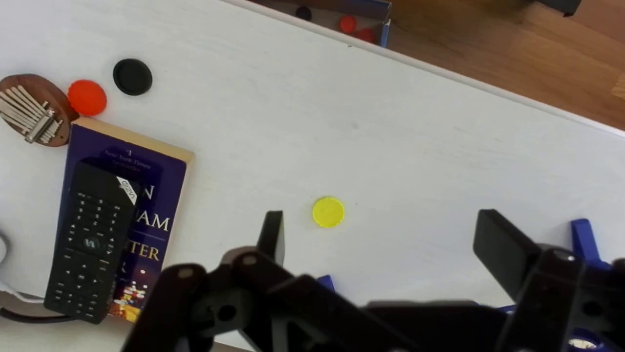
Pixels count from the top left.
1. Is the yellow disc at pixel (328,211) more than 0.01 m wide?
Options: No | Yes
Yes
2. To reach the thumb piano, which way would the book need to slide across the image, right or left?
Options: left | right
left
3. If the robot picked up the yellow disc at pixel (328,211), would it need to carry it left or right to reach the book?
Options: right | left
left
